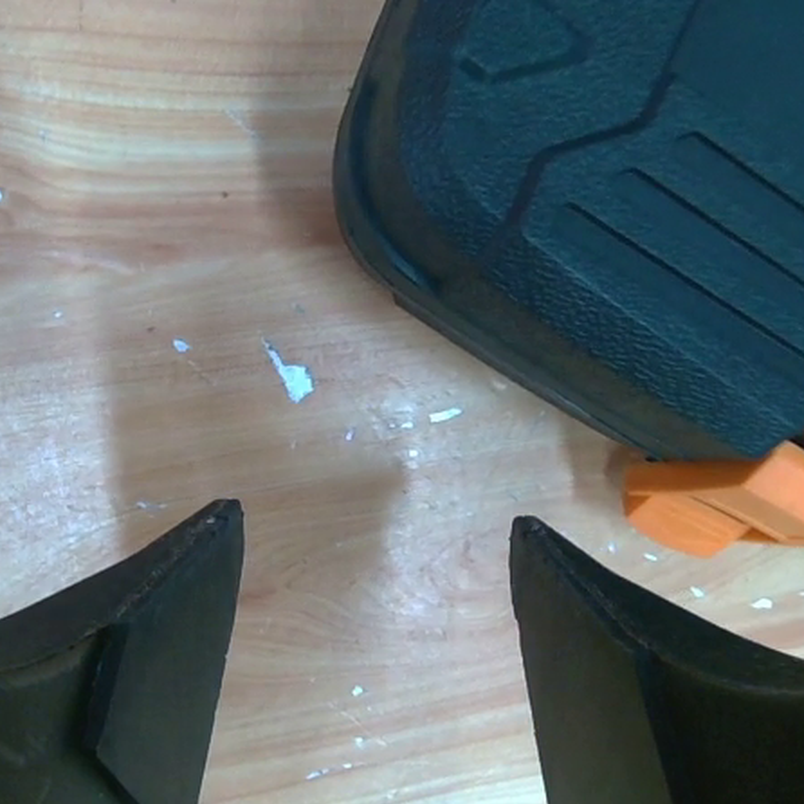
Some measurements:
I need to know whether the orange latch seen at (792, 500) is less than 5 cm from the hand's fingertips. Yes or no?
no
